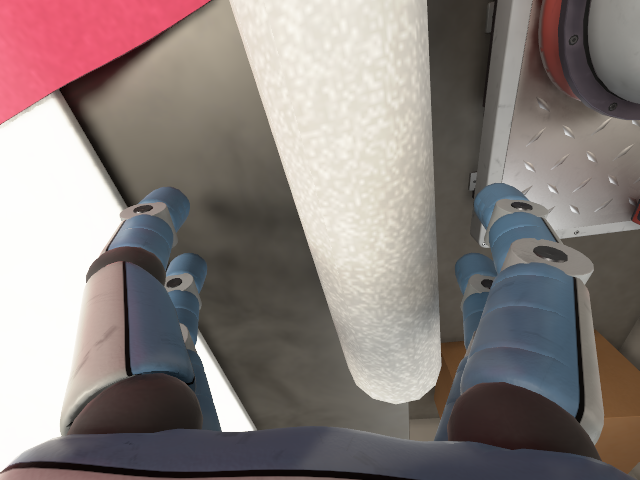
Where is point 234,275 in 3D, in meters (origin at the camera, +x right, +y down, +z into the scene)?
(-0.055, 0.023, 0.175)

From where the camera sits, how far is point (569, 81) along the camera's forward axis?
0.653ft

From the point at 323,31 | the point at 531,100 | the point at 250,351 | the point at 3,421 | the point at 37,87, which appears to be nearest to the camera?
the point at 323,31

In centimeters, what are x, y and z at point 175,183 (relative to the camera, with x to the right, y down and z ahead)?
(-7.7, -3.0, 14.4)

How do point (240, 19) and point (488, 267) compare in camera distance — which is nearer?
point (240, 19)

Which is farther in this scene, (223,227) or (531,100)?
(531,100)

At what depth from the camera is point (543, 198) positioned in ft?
0.935

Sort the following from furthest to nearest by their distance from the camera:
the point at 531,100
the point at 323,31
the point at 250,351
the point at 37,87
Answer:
the point at 531,100 → the point at 250,351 → the point at 37,87 → the point at 323,31

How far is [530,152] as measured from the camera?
26.2 cm

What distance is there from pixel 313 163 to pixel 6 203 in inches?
6.91

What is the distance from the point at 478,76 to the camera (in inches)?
28.47

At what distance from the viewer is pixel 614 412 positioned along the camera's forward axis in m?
0.927

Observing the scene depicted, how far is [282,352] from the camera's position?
0.213m

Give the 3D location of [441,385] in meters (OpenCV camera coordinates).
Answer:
(0.584, 0.699, 1.305)

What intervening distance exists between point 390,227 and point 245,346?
16.9 centimetres

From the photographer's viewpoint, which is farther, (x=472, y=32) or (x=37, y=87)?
(x=472, y=32)

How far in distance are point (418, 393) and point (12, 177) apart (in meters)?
0.235

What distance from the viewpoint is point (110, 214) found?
146 millimetres

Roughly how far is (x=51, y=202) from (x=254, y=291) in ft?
0.388

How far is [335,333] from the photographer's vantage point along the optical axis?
200mm

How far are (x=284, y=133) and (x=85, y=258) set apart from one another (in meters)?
0.156

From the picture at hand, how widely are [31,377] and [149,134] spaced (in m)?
0.249

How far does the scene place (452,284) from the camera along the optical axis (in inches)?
42.80
